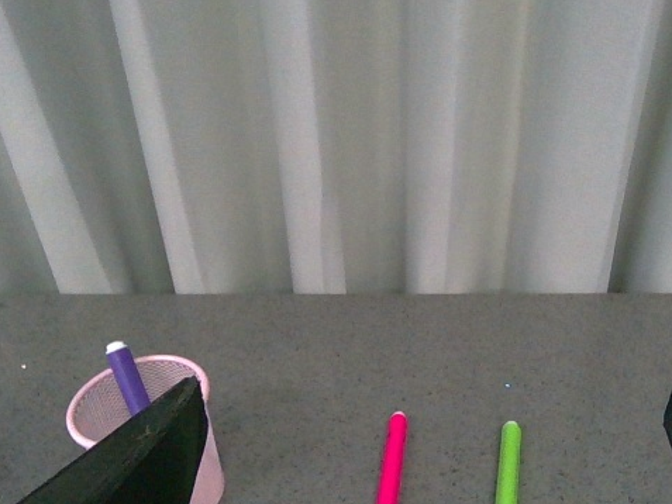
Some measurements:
pink pen pixel:
<388, 486>
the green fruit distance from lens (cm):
Not in the image
nearest pick (the pink cup, point <323, 52>):
pink cup
point <479, 52> depth from viewpoint (cm):
54.6
